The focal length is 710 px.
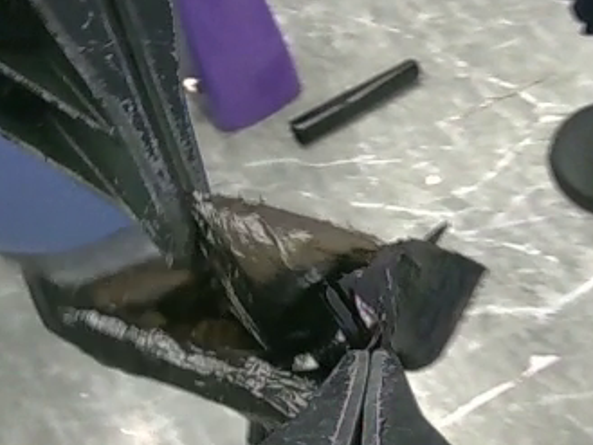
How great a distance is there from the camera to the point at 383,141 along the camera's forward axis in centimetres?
61.2

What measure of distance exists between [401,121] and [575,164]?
15.6 centimetres

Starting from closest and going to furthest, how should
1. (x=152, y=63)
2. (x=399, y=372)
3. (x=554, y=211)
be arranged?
(x=399, y=372)
(x=152, y=63)
(x=554, y=211)

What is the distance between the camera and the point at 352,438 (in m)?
0.095

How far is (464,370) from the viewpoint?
0.487 metres

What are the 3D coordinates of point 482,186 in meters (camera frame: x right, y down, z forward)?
(0.151, -0.030, 0.568)

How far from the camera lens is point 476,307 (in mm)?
510

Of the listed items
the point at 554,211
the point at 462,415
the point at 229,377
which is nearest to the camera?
the point at 229,377

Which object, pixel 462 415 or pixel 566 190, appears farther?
pixel 566 190

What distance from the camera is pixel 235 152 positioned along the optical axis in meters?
0.637

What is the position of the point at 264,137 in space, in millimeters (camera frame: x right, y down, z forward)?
(-26, -73, 639)

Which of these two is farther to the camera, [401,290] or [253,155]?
[253,155]

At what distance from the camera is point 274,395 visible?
0.154 meters

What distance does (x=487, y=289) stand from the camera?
1.697ft

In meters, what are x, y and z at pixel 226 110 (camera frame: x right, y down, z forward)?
(-0.058, -0.095, 0.634)

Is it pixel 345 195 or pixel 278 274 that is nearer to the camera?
pixel 278 274

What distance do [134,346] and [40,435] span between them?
0.403 m

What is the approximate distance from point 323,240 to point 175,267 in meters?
0.041

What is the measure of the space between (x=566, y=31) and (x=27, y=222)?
1.593 feet

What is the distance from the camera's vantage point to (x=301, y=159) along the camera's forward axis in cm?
61.8

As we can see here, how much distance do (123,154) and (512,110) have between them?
0.478 m

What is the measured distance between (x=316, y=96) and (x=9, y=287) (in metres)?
0.304

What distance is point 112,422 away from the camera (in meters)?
0.523
